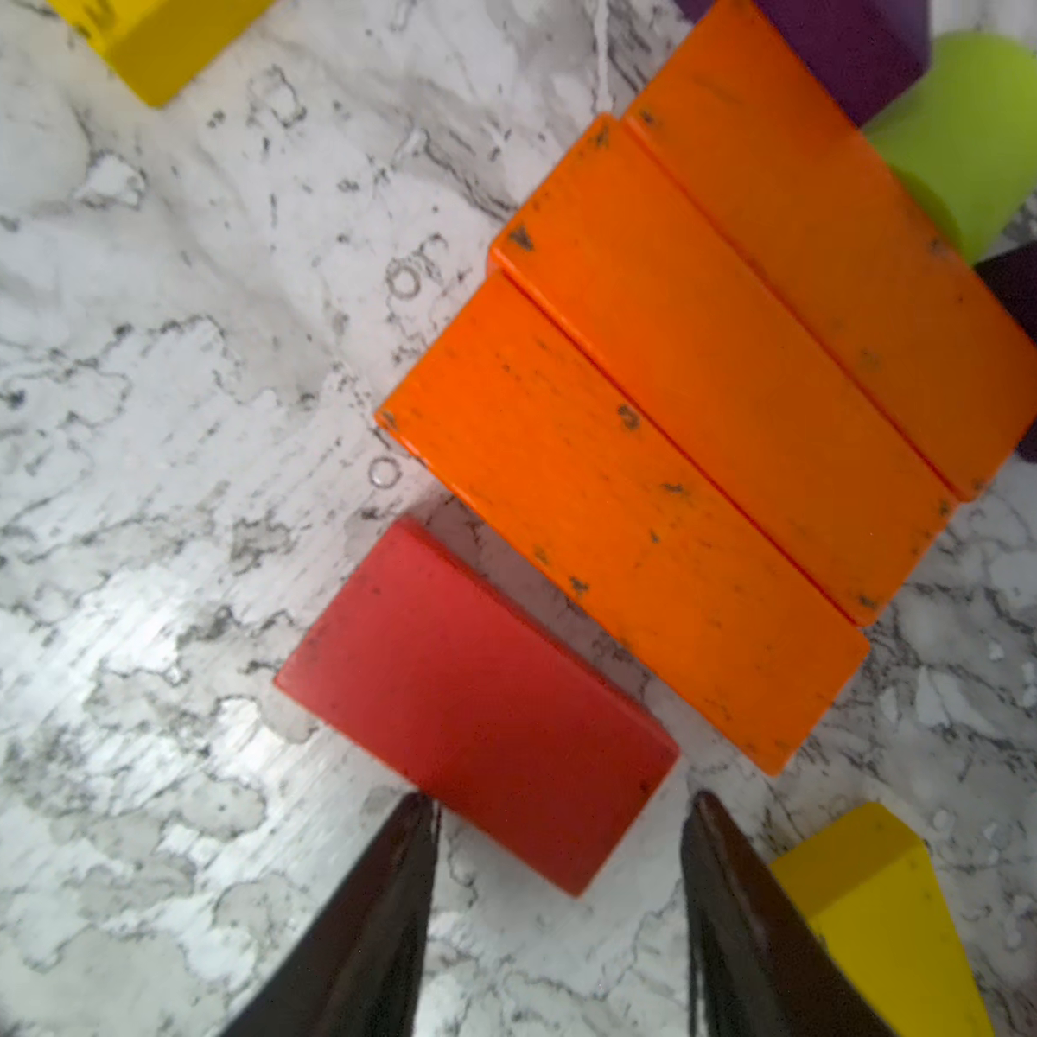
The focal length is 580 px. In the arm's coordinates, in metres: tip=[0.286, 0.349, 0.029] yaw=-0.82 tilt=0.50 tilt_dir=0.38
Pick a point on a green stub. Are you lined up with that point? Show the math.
Green stub: at (966, 138)
Spot straight below the gripper: (568, 836)
Gap right in the picture ≈ 0.066 m
Gap up in the picture ≈ 0.109 m
Picture right, in the arm's axes = (cos(yaw), sin(yaw)) = (cos(-0.82), sin(-0.82)) = (0.682, -0.731)
Picture up, in the arm's axes = (-sin(yaw), cos(yaw)) = (0.731, 0.682)
Move = gap right × picture right + gap up × picture up = 0.066 × (0.682, -0.731) + 0.109 × (0.731, 0.682) = (0.125, 0.026) m
Target = tip + move = (0.286, 0.349) + (0.125, 0.026) = (0.411, 0.375) m
Distance to move = √(0.125² + 0.026²) = 0.128 m
Lined up (within 0.02 m)? 0.128 ≥ 0.02, so no
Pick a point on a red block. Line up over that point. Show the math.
Red block: at (424, 667)
Spot straight below the gripper: (568, 836)
Gap right in the picture ≈ -0.024 m
Gap up in the picture ≈ 0.027 m
Picture right, in the arm's axes = (cos(yaw), sin(yaw)) = (cos(-0.82), sin(-0.82)) = (0.682, -0.731)
Picture up, in the arm's axes = (-sin(yaw), cos(yaw)) = (0.731, 0.682)
Move = gap right × picture right + gap up × picture up = -0.024 × (0.682, -0.731) + 0.027 × (0.731, 0.682) = (0.003, 0.036) m
Target = tip + move = (0.286, 0.349) + (0.003, 0.036) = (0.289, 0.385) m
Distance to move = √(0.003² + 0.036²) = 0.036 m
Lined up before moving (within 0.02 m)? 0.036 ≥ 0.02, so no
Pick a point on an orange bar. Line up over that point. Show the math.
Orange bar: at (505, 412)
Spot straight below the gripper: (568, 836)
Gap right in the picture ≈ -0.011 m
Gap up in the picture ≈ 0.064 m
Picture right, in the arm's axes = (cos(yaw), sin(yaw)) = (cos(-0.82), sin(-0.82)) = (0.682, -0.731)
Picture up, in the arm's axes = (-sin(yaw), cos(yaw)) = (0.731, 0.682)
Move = gap right × picture right + gap up × picture up = -0.011 × (0.682, -0.731) + 0.064 × (0.731, 0.682) = (0.039, 0.052) m
Target = tip + move = (0.286, 0.349) + (0.039, 0.052) = (0.325, 0.401) m
Distance to move = √(0.039² + 0.052²) = 0.065 m
Lined up before moving (within 0.02 m)? 0.065 ≥ 0.02, so no
